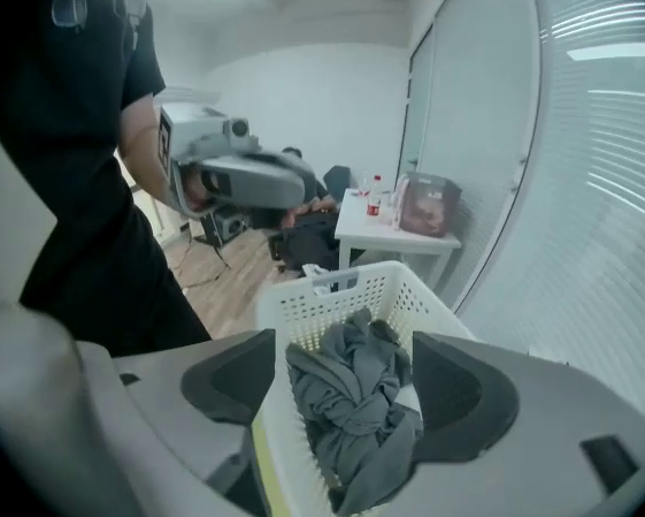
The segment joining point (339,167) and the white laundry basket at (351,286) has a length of 7.3 feet.
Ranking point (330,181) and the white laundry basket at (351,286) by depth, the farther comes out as point (330,181).
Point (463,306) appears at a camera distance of 2.2 feet.
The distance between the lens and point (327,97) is 5.6 feet.
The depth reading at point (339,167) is 7.0 feet.
